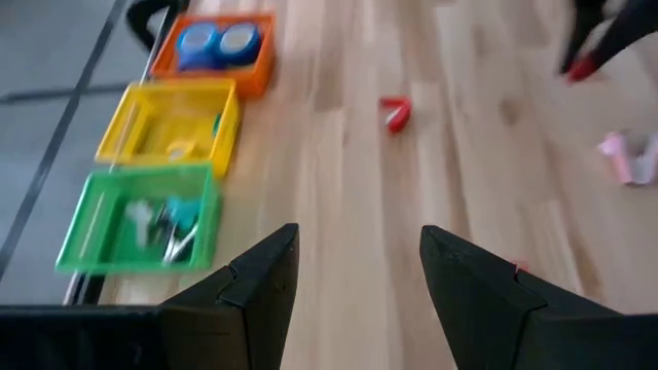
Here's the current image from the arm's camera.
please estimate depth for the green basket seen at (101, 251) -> 37.4 centimeters
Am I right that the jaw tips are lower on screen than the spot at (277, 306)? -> no
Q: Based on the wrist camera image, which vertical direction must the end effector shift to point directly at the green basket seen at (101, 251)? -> down
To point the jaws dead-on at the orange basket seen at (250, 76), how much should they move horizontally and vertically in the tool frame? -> left: 11.3 centimeters / up: 4.4 centimeters
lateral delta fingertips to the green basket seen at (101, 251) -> left: 27.2 centimeters
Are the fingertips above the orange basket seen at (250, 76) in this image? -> no
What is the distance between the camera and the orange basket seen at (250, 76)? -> 41.7 centimeters
